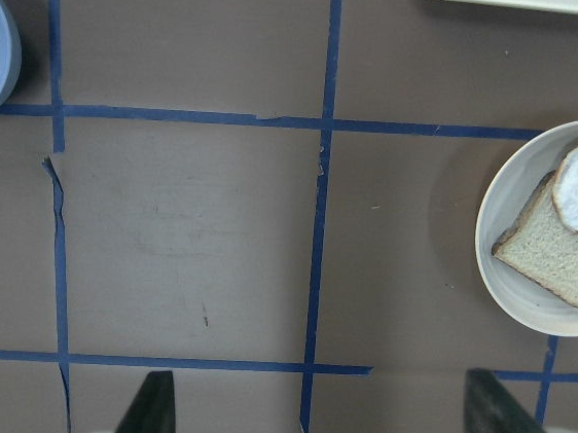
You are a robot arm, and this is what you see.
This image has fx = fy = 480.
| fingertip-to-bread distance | 373 mm |
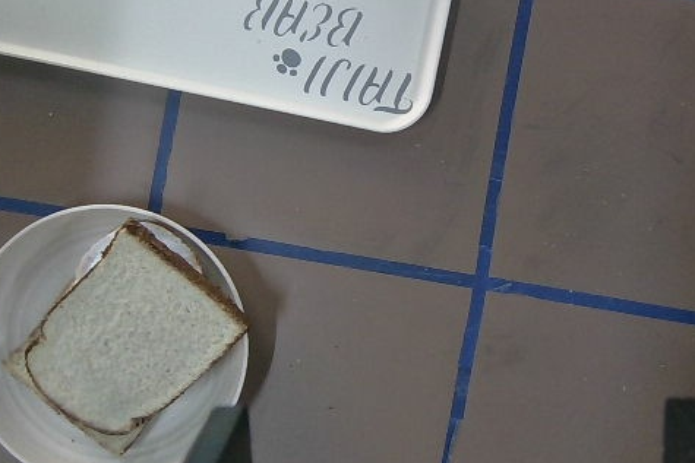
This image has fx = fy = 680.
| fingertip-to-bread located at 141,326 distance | 355 mm |
